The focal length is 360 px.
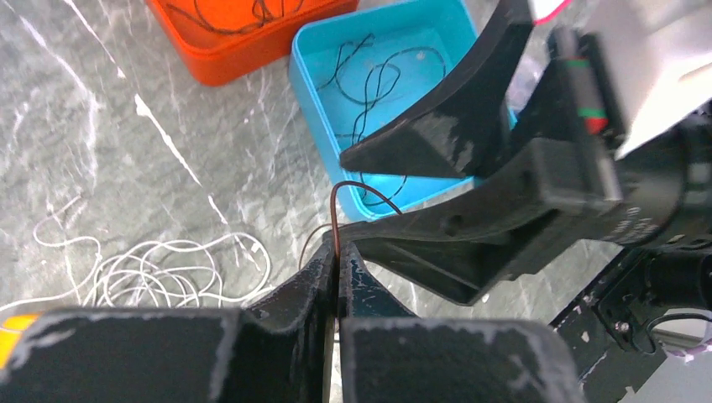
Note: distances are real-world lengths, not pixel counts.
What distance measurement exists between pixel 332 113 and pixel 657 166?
0.287 metres

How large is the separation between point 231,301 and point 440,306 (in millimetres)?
206

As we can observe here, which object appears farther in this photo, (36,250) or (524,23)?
(36,250)

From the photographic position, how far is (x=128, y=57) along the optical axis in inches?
13.02

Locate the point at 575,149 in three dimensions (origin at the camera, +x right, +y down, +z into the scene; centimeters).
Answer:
(6.4, -1.6, 10.4)

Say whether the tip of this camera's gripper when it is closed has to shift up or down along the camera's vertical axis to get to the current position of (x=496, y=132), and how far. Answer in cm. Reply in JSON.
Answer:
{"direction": "up", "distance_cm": 5.2}

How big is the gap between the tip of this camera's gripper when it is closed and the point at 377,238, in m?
0.027

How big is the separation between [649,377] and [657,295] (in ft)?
0.318

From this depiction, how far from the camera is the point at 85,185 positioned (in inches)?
12.16

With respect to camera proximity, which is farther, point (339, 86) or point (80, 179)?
point (339, 86)

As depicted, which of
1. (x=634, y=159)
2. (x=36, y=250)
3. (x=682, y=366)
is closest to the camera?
(x=634, y=159)

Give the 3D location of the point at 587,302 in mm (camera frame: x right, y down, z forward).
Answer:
(269, 115, 416)

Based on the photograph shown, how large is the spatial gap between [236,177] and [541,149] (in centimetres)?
28.9

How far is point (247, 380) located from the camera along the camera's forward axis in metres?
0.035

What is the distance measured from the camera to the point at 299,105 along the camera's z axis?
0.365 meters

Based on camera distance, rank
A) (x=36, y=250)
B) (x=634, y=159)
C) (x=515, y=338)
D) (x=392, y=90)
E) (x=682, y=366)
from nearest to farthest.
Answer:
(x=515, y=338), (x=634, y=159), (x=36, y=250), (x=392, y=90), (x=682, y=366)

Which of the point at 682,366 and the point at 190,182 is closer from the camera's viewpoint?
the point at 190,182

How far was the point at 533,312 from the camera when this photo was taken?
398 millimetres

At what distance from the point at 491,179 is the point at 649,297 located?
439 mm

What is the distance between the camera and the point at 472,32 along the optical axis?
1.190ft

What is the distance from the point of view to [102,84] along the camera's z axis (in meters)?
0.322

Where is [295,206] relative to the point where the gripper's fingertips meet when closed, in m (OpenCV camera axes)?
(-0.052, -0.014, 0.201)

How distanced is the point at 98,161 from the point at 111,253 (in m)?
0.082

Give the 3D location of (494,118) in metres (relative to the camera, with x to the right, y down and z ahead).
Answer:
(0.065, -0.040, 0.168)

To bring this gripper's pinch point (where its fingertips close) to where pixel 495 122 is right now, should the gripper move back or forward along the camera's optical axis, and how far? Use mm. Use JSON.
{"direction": "forward", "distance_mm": 21}

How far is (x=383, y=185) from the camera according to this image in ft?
1.211

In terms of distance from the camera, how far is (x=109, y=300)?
30.1 centimetres
